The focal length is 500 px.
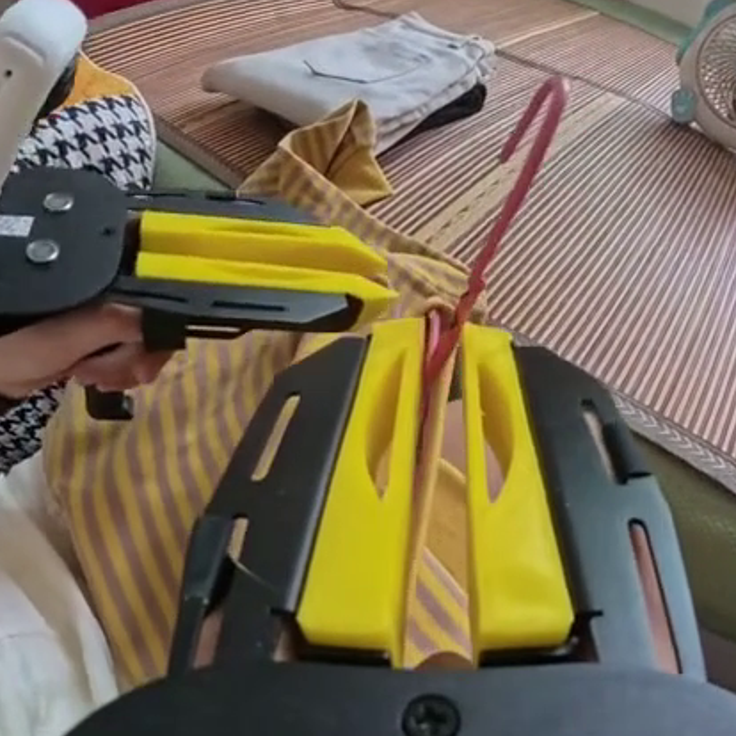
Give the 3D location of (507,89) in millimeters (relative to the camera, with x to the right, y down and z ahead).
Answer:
(257, -541, 847)

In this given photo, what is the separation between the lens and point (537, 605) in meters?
0.061

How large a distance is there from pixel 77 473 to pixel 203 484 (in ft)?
0.308

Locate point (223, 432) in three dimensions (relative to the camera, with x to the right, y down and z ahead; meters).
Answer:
(-0.100, 0.044, 0.336)

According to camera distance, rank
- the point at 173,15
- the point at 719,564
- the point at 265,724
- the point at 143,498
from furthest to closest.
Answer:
the point at 173,15, the point at 719,564, the point at 143,498, the point at 265,724

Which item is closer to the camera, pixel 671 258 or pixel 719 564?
pixel 719 564

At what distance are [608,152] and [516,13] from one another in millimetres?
862

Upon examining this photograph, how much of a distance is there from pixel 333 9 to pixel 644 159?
0.976m

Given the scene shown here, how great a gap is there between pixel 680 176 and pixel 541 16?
0.902 metres

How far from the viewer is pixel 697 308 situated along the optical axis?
527mm

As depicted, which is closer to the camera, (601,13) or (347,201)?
(347,201)

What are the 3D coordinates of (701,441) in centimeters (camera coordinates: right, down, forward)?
(33.2, 7.8, 42.4)

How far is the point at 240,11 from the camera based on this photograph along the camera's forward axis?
103.3 centimetres

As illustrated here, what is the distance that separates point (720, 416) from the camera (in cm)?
43.7

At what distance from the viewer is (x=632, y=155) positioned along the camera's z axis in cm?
72.2

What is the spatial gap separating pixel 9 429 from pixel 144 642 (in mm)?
584

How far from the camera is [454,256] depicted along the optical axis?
1.909ft

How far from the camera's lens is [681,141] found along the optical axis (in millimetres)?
773

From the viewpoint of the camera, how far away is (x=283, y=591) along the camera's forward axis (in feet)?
0.219

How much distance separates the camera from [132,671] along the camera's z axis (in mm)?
256

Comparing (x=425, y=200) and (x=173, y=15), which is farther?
(x=173, y=15)

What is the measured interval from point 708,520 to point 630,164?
0.590 metres

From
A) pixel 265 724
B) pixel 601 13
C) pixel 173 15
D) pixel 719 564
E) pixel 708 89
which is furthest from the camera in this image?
pixel 601 13
